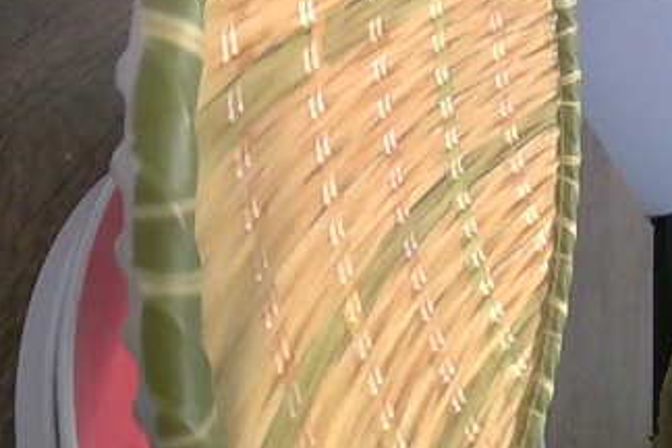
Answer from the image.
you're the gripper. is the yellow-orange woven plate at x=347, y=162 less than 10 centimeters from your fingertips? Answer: Yes
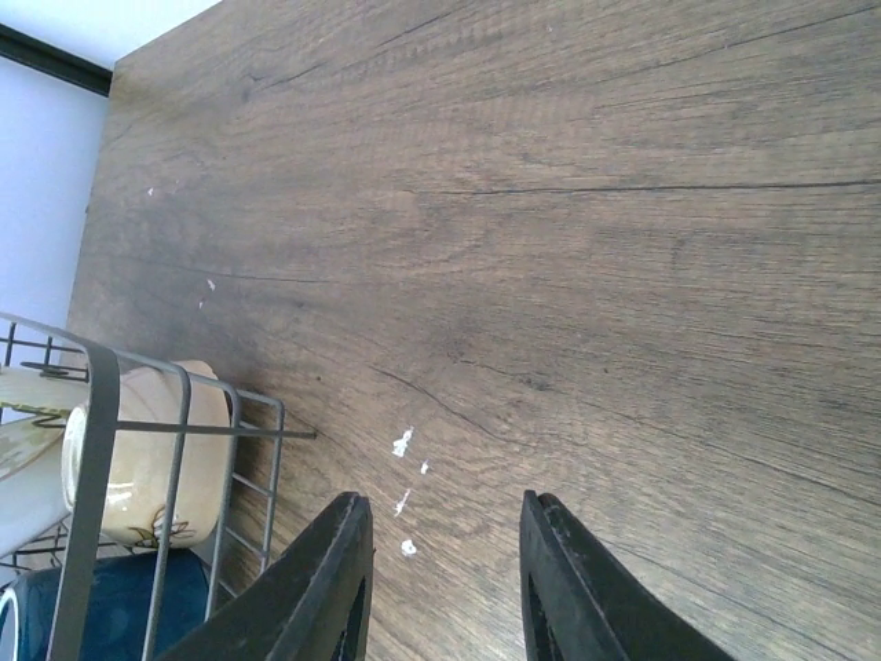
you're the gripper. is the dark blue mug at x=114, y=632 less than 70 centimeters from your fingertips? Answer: Yes
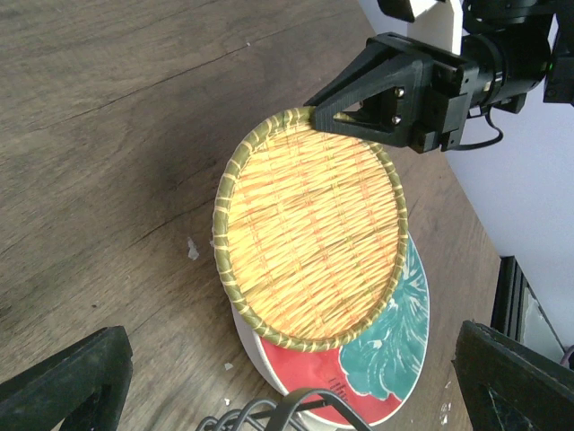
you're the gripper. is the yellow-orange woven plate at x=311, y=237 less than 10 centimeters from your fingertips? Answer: No
